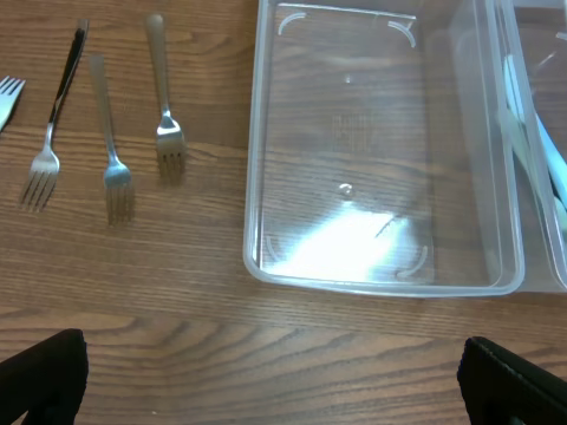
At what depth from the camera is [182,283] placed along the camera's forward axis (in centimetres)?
32.1

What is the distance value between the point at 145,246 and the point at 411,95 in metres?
0.297

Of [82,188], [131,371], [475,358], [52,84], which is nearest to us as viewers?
[475,358]

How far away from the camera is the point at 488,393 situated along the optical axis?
8.4cm

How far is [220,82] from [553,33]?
37.7 centimetres

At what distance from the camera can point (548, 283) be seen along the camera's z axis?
26.6 cm

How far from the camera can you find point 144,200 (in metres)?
0.336

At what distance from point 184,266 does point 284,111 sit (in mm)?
174

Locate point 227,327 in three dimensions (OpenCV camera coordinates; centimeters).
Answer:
(-4.6, 9.5, 31.5)

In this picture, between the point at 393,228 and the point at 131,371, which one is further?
the point at 393,228

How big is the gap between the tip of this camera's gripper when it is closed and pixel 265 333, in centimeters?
23.2

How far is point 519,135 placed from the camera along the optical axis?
288 mm

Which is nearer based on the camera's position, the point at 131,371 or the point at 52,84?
the point at 131,371

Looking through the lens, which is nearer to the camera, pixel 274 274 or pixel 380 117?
pixel 274 274

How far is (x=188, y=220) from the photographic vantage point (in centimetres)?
33.6

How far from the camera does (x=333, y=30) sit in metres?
0.405

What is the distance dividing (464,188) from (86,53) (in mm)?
390

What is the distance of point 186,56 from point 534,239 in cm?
34.3

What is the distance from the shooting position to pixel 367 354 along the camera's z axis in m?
0.320

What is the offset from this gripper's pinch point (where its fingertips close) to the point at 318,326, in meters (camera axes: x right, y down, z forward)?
(0.032, 0.062, 0.227)

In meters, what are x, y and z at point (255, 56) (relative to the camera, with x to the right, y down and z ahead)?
(-0.027, -0.151, 0.370)

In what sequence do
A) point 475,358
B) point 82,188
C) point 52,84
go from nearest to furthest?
point 475,358
point 82,188
point 52,84

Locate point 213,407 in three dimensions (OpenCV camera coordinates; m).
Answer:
(-0.055, 0.153, 0.298)

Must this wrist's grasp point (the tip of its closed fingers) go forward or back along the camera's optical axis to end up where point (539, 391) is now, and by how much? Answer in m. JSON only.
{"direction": "back", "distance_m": 0.026}

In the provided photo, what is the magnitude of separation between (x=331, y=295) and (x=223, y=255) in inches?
3.89

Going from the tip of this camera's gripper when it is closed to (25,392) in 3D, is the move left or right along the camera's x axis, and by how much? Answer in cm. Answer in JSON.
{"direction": "left", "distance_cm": 4.6}

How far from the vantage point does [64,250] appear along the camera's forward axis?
318 millimetres
